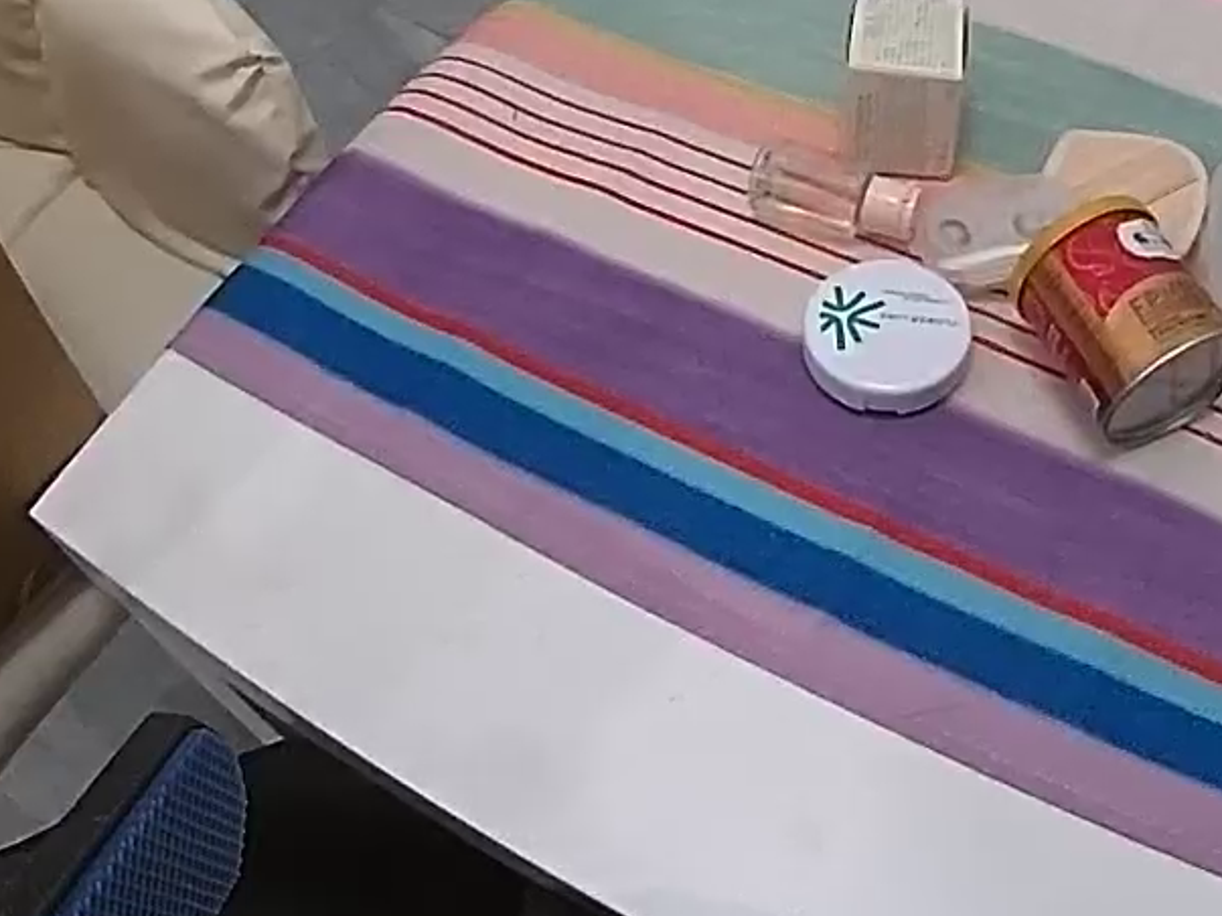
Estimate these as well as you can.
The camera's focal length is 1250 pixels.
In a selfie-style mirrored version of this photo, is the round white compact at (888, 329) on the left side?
yes
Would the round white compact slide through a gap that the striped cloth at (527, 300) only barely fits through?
yes
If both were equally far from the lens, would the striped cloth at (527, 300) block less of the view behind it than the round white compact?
no
